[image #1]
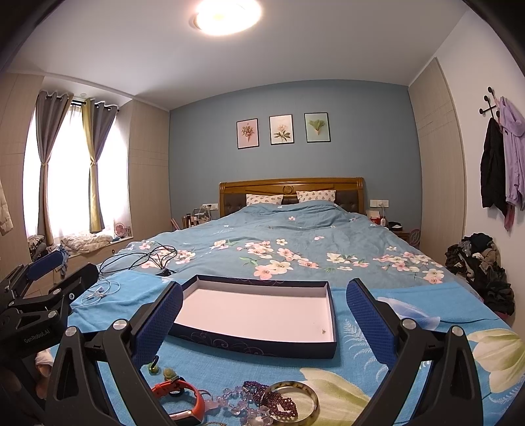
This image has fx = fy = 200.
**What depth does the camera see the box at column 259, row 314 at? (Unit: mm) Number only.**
336

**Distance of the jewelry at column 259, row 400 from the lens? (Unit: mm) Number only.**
158

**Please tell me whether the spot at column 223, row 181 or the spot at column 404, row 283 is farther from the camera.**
spot at column 223, row 181

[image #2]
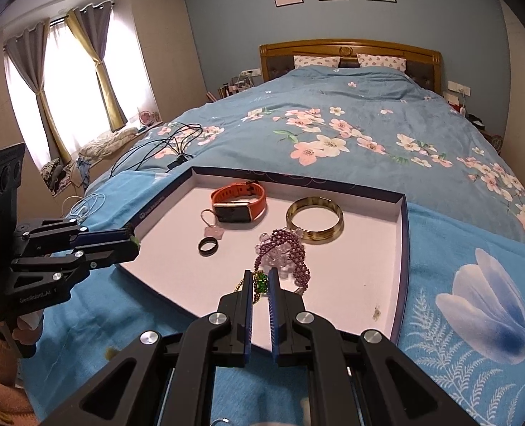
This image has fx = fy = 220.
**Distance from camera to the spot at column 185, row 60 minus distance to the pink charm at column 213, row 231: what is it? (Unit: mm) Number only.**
1901

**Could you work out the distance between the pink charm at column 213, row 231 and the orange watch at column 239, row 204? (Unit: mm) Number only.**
41

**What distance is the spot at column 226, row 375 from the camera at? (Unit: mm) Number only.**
126

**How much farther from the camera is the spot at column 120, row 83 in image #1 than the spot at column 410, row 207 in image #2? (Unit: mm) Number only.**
1257

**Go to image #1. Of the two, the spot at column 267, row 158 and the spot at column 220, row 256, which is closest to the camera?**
spot at column 220, row 256

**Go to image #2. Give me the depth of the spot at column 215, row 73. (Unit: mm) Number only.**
2369

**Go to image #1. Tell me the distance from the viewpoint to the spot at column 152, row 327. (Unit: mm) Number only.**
70

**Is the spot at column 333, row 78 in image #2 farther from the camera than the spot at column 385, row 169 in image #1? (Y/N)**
N

